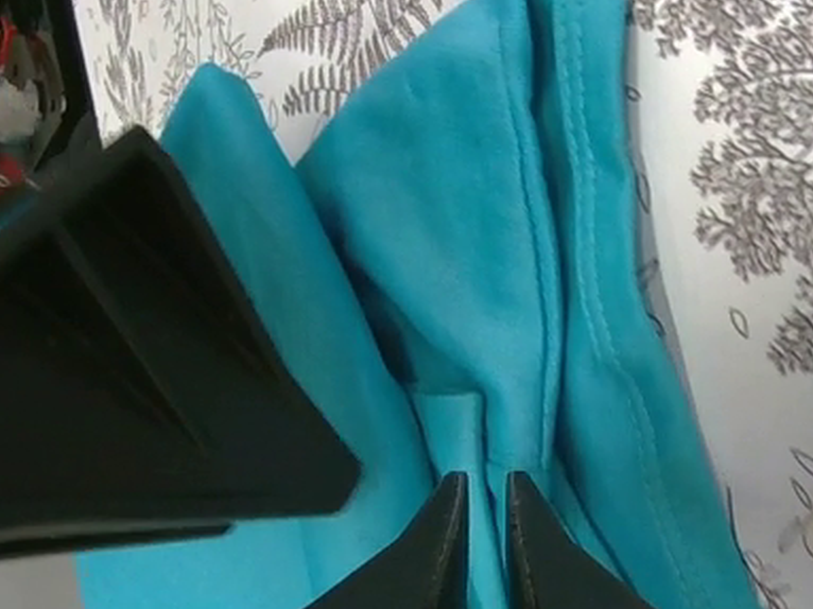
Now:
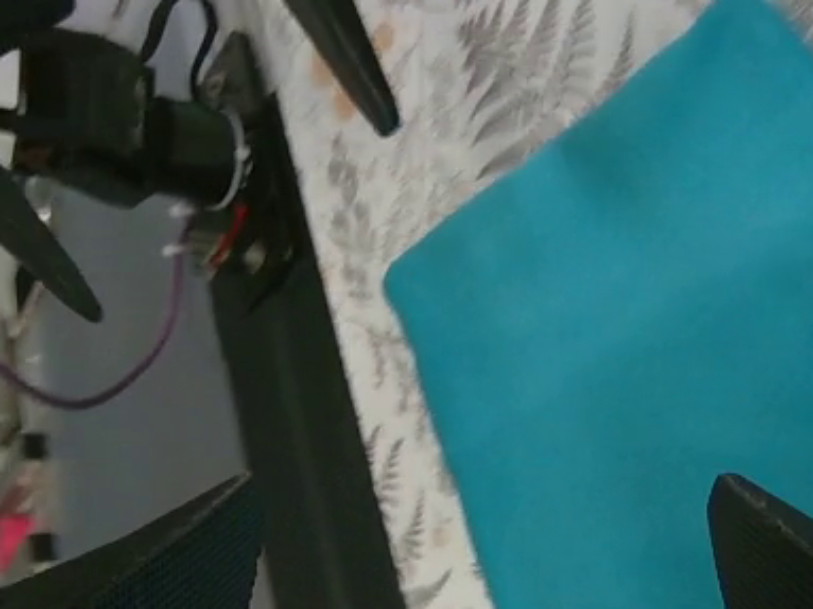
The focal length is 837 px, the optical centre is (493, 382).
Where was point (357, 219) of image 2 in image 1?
[133, 76]
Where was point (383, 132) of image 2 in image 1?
moved
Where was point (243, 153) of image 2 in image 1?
out of view
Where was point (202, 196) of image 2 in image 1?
out of view
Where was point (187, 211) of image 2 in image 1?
out of view
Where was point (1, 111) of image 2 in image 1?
out of view
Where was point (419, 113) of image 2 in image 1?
out of view
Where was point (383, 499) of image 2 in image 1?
hidden
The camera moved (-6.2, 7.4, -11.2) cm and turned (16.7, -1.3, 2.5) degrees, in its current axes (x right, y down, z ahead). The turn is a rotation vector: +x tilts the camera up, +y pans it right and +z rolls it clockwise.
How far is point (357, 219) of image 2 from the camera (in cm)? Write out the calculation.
Match in image 1: (133, 76)
Lens distortion: small
Without the rotation = (133, 76) rotated by (-16.7, 1.3, -2.5) degrees = (168, 348)
Shift in x = 168 - 357 = -189 px
Pixels from centre = 168 - 493 = -325 px
Depth = (focal length * move right - pixels from centre * move ahead) / shift = (837 * (-6.2) - (-325) * (-11.2)) / (-189) = (-5189.4 - 3640) / (-189) = -8829.4 / (-189) = 46.7 cm
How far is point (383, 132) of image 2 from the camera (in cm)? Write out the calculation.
Match in image 1: it moved, so can't triangulate
Depth ≈ 19.1 cm
